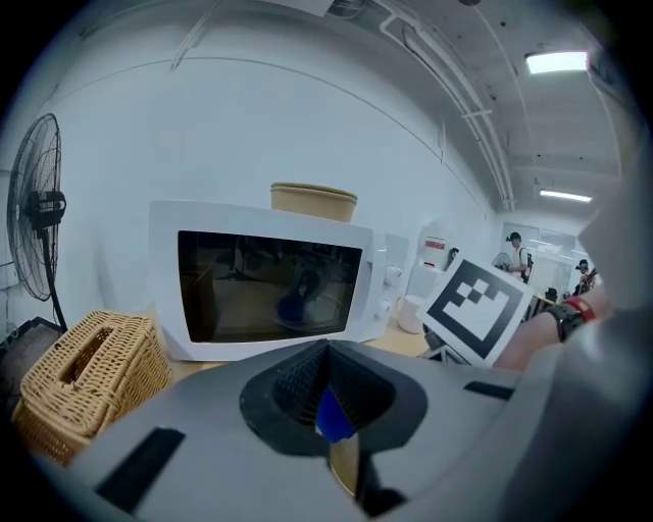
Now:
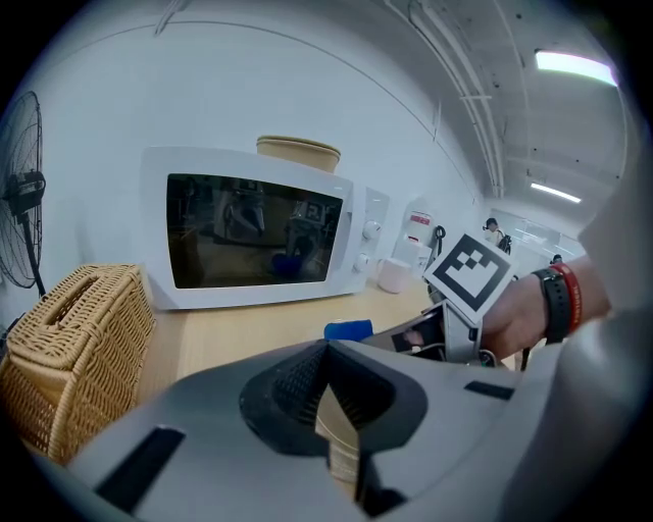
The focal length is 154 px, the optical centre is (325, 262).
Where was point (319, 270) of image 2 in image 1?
[338, 321]
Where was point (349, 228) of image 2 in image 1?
[370, 278]
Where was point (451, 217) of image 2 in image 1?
[465, 238]
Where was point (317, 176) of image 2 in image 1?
[335, 228]
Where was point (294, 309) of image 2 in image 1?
hidden
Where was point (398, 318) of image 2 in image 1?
hidden
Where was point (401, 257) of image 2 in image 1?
[418, 289]
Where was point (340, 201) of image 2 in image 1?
[359, 251]
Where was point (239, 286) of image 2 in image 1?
[254, 342]
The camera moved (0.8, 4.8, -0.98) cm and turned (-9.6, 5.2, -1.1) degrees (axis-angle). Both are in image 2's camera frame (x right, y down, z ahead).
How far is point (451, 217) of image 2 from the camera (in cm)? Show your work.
In image 1: (465, 238)
Lens distortion: too large to triangulate
Depth: about 212.5 cm
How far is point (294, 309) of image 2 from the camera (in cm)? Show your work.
In image 1: hidden, so can't triangulate
Depth: about 29.9 cm
